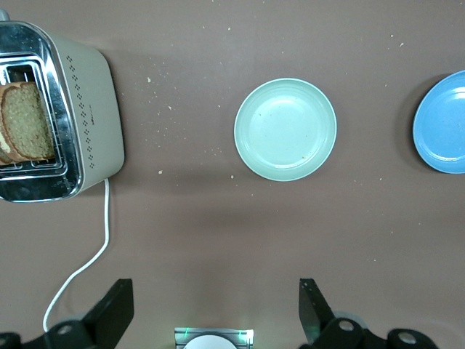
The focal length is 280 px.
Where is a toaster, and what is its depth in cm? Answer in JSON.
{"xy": [91, 116], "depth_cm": 44.6}
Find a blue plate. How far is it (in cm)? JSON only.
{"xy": [443, 123], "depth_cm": 54.9}
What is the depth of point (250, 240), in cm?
63.0
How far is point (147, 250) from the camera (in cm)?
64.1
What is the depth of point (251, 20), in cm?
51.7
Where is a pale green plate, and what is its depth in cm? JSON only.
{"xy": [285, 129], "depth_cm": 56.1}
